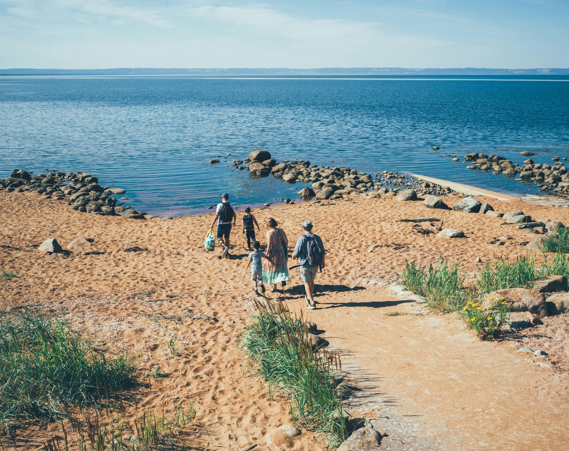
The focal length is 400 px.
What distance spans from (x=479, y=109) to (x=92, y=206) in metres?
70.5

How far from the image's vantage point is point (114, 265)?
12.6 m

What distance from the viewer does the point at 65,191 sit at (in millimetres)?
23478

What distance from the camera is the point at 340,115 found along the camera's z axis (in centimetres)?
6261

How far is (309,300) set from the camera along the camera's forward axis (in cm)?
946

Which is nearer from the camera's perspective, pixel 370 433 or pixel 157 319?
pixel 370 433

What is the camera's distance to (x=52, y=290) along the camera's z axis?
10.5 meters

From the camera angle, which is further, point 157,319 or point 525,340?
point 157,319

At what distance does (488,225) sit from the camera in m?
15.7

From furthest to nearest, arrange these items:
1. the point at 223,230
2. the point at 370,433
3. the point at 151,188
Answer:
1. the point at 151,188
2. the point at 223,230
3. the point at 370,433

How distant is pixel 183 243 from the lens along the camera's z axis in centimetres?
1477

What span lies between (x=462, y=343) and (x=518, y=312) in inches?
55.5

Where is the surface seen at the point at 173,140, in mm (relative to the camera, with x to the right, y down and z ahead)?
(-11399, -8779, 41486)

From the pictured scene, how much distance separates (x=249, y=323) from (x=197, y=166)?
2448cm

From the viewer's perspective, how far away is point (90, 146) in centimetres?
3845

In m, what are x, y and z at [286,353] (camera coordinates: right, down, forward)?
(0.02, 2.04, 6.40)

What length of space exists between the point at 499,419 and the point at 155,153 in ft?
113

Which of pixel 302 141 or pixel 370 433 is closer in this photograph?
pixel 370 433

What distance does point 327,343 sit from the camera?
24.9 ft

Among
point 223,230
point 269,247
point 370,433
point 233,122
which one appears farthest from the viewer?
point 233,122

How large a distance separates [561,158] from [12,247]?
3711cm

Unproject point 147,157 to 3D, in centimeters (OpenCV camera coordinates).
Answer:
(-1158, -581, 3411)

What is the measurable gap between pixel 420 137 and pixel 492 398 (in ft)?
133
